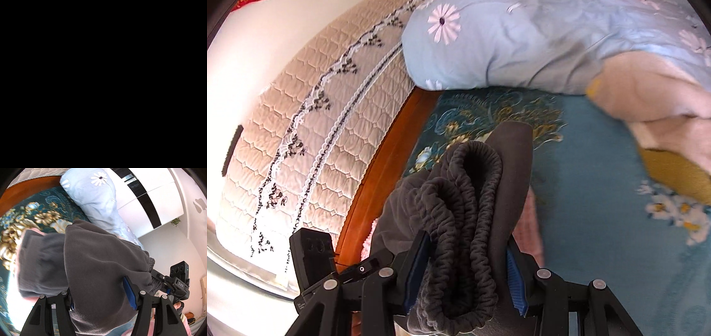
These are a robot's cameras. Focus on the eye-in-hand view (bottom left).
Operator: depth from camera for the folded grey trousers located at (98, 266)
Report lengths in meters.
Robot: About 0.099m from the camera.
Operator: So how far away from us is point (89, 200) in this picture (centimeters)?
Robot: I'd estimate 40.8cm.
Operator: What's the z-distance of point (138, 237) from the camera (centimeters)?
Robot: 205.0cm or so.
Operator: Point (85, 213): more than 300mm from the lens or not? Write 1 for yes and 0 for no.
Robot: 1
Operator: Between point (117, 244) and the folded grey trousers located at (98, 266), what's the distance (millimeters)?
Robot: Around 58mm, point to point.
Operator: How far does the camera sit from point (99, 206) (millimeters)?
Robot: 452mm.
